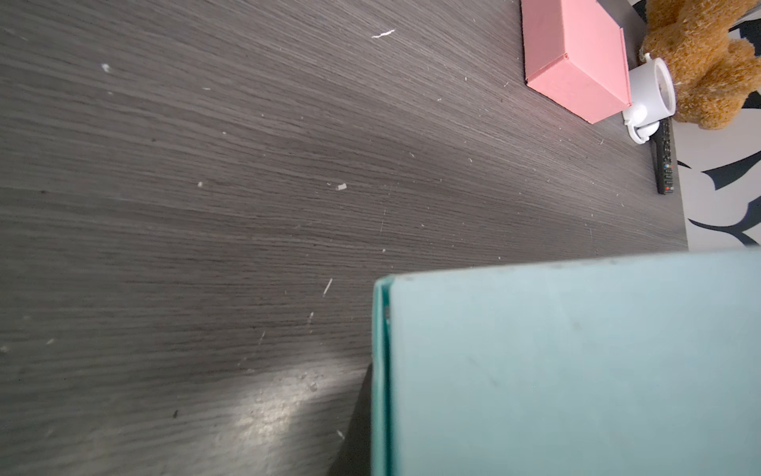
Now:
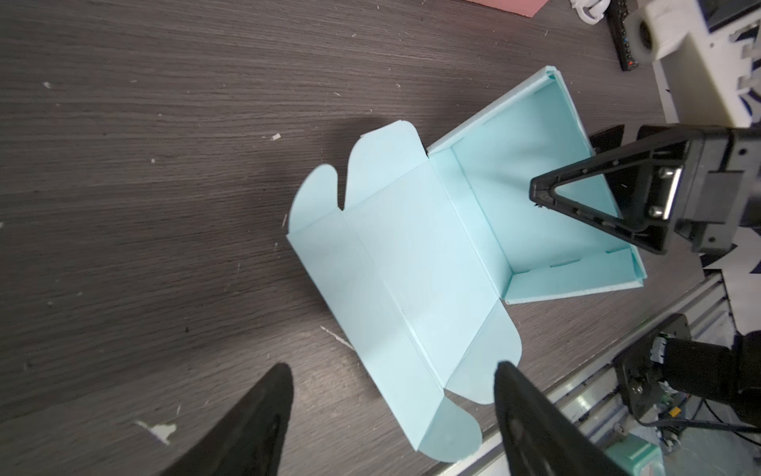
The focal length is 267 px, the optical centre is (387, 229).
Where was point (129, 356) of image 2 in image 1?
[85, 445]
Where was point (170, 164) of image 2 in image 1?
[218, 193]
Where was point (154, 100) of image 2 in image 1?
[223, 115]
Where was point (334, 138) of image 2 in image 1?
[400, 202]
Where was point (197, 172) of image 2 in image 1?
[246, 209]
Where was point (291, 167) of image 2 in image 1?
[349, 224]
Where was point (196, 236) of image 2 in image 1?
[223, 288]
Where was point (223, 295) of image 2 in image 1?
[234, 371]
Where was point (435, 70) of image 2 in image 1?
[506, 153]
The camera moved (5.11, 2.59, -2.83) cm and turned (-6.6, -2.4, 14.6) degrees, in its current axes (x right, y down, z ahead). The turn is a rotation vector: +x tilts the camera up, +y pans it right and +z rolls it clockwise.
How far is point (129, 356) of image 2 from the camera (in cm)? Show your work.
Match in image 1: (85, 445)
Lens distortion: small, but non-square pixels can throw off triangulation
Depth: about 14.4 cm
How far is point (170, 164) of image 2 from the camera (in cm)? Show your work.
Match in image 1: (218, 193)
Lens distortion: small
With the camera's turn undone = (218, 193) rotated by (6.6, 2.4, -14.6) degrees = (224, 205)
Parallax in x = 224 - 170 = 54 px
Pixels from centre = 224 - 387 = -163 px
Depth = (focal length * move right - pixels from centre * move ahead) / parallax = (267 * 5.11 - (-163) * (-2.83)) / 54 = (1364.37 - 461.29) / 54 = 903.08 / 54 = 16.7 cm
